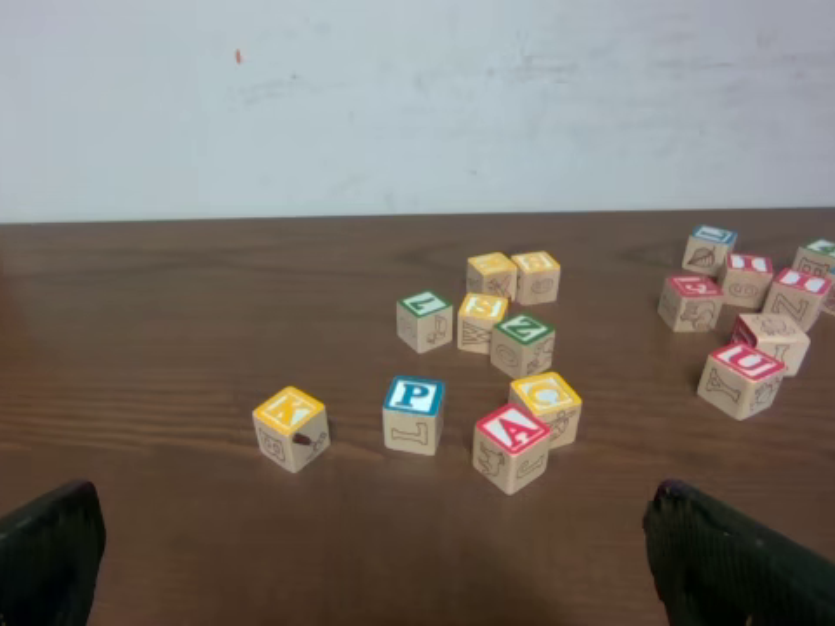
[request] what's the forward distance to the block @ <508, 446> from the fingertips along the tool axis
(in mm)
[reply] About 153 mm.
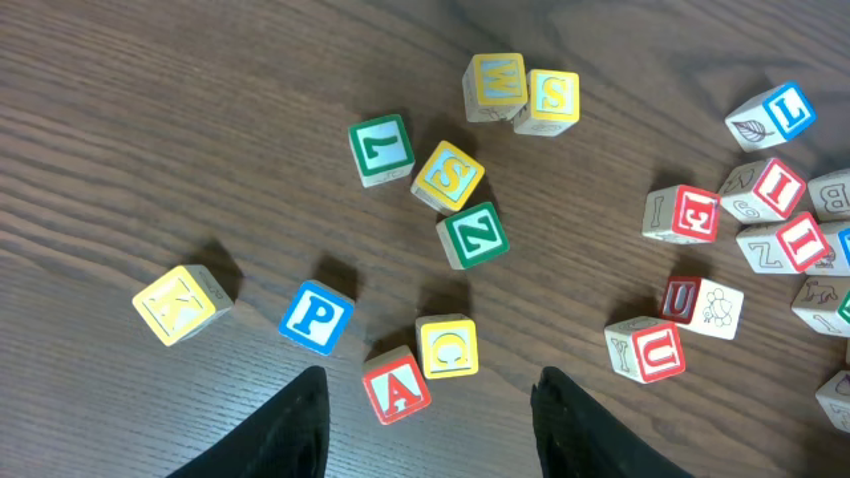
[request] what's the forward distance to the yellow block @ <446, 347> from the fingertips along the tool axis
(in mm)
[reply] About 113 mm.
